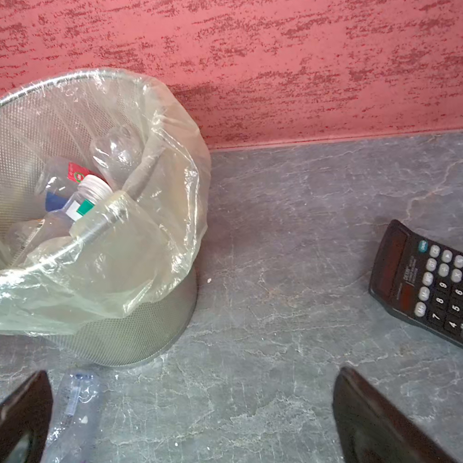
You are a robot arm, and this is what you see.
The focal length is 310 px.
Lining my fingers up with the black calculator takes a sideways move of 12 inches right.
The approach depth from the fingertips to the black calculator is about 10 inches.
